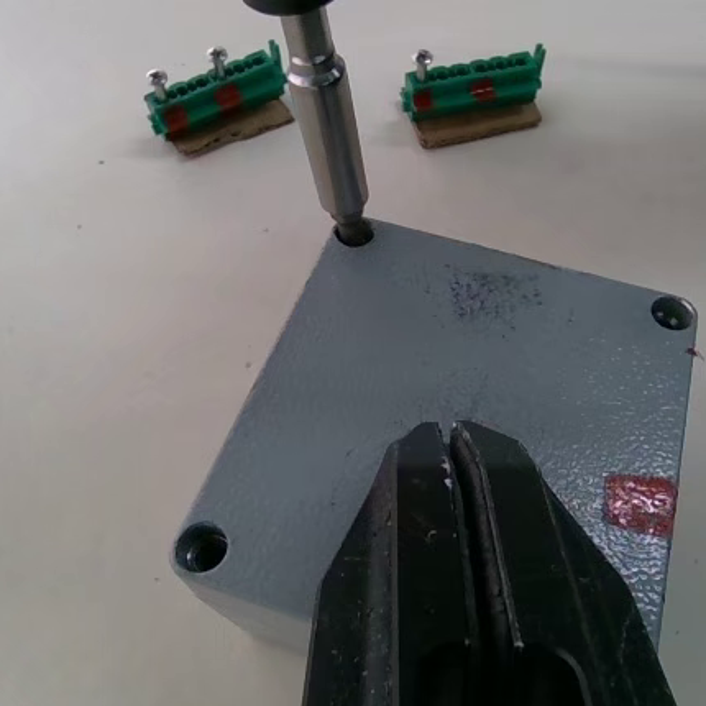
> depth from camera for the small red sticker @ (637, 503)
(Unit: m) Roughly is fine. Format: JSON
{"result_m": 0.10}
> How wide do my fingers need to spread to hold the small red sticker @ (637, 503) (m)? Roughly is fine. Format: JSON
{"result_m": 0.01}
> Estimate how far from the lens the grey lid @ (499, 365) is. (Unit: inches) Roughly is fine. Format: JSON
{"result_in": 4}
